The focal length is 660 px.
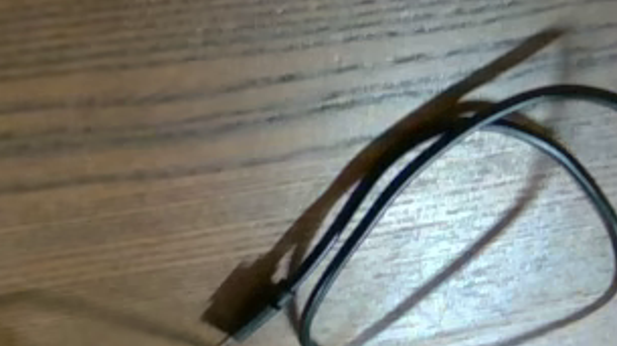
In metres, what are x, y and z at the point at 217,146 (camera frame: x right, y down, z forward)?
(-0.022, -0.006, 0.154)

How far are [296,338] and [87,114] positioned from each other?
3.67 inches

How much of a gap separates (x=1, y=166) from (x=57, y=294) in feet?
0.133

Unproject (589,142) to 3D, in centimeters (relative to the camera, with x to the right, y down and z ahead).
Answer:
(7.1, -0.8, 18.1)

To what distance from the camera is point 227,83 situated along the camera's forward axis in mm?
147

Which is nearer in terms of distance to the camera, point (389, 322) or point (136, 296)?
point (136, 296)

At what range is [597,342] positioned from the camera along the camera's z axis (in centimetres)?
22.7

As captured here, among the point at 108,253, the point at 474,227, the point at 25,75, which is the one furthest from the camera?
the point at 474,227

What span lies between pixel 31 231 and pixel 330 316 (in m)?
0.088

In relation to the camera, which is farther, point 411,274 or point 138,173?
point 411,274

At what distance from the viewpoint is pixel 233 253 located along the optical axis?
6.77 inches

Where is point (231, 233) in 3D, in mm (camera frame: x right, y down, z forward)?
(-20, 16, 168)

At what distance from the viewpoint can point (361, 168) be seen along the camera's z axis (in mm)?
167

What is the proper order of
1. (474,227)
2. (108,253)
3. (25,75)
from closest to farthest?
(25,75), (108,253), (474,227)

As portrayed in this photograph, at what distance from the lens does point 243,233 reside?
0.169 m

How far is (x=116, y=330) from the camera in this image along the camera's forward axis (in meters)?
0.177

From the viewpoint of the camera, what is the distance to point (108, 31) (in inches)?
5.26

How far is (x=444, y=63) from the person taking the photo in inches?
6.20

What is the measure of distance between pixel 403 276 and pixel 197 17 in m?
0.096

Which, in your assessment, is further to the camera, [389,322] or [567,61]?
[389,322]

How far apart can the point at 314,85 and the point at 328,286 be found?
60mm

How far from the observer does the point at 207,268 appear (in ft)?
0.565

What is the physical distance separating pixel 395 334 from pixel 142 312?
0.077 meters
